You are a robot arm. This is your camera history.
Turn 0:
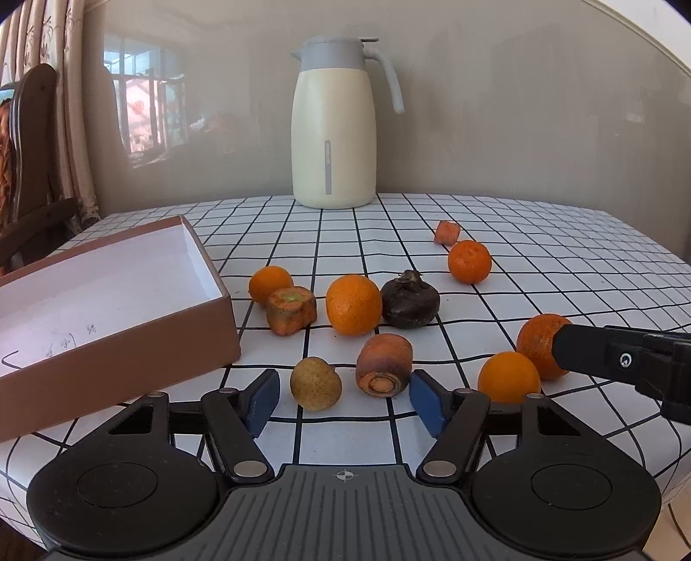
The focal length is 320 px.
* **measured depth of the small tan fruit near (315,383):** 14.9 cm.
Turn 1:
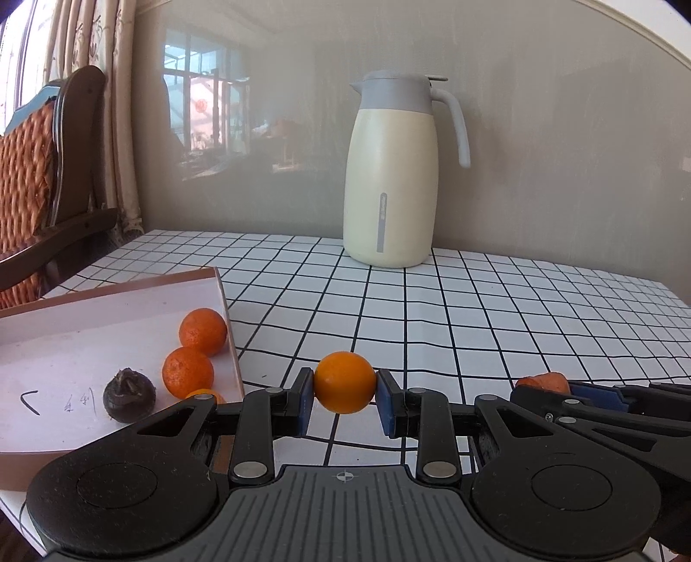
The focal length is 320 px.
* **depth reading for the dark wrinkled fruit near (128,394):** 17.8 cm.
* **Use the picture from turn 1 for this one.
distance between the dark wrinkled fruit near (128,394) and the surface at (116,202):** 59.2 cm.
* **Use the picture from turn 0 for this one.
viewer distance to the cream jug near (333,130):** 40.3 cm.
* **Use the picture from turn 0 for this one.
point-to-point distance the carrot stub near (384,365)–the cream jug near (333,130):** 36.4 cm.
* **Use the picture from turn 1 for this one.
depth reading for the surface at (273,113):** 49.0 cm.
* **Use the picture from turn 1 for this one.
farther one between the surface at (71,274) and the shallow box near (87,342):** The surface at (71,274).
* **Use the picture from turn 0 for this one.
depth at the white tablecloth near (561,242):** 37.4 cm.
